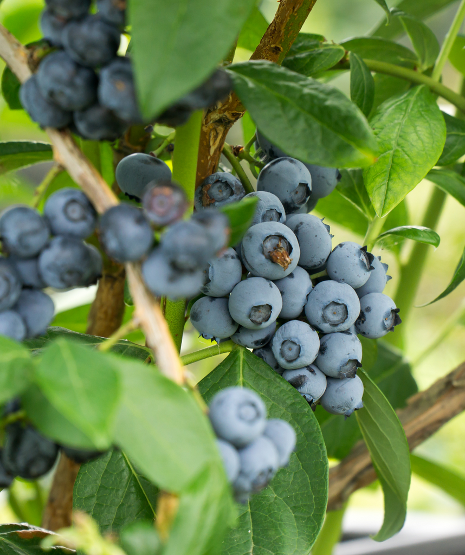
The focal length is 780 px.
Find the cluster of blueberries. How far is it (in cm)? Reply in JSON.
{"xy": [249, 440], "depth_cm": 17.8}
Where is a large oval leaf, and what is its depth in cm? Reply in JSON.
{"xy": [304, 115], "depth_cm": 20.8}
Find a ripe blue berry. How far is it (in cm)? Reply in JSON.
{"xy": [332, 306], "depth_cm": 26.1}
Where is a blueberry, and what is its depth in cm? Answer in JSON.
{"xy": [119, 90], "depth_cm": 17.6}
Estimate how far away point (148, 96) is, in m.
0.164
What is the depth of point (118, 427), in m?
0.167
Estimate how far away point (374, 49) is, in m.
0.353
